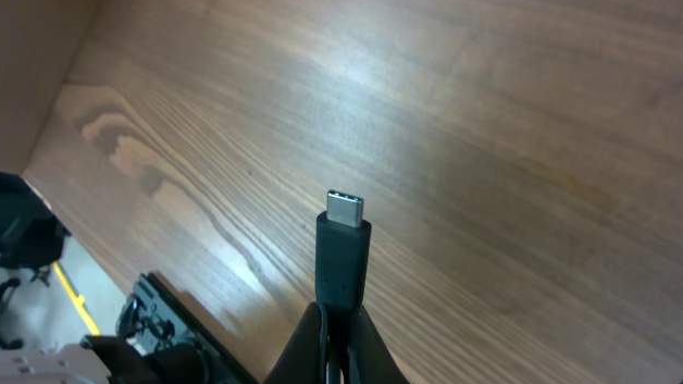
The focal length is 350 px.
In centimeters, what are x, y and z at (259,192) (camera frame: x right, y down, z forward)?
(-10.2, 0.0, 43.6)

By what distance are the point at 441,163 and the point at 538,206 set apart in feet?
0.315

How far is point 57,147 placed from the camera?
24.11 inches

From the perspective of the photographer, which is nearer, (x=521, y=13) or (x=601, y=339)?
(x=601, y=339)

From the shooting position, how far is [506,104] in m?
0.341

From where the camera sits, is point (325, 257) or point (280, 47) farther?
point (280, 47)

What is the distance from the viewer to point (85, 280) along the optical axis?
1.429m

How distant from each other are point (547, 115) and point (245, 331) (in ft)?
1.306

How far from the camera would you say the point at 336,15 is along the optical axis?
16.80 inches

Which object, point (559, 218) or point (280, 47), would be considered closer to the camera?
point (559, 218)

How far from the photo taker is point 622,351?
28.5 cm

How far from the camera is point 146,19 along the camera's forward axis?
0.564 meters

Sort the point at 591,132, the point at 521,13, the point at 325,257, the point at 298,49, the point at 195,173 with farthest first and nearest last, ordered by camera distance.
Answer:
the point at 195,173
the point at 298,49
the point at 521,13
the point at 591,132
the point at 325,257

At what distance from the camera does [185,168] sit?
0.488 metres

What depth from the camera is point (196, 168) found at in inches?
18.92

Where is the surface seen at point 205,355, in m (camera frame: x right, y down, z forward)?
(-0.156, 0.186, 0.400)

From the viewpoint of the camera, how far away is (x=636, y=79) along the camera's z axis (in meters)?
0.304

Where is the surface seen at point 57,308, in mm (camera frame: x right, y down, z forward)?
(-1232, 504, 1501)

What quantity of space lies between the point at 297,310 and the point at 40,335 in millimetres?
1769

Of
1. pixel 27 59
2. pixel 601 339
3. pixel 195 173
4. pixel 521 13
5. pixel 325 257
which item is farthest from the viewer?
pixel 27 59

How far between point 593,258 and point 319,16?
39.0 centimetres

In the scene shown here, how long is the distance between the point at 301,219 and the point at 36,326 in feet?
5.991

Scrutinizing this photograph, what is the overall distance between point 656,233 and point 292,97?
1.246 ft
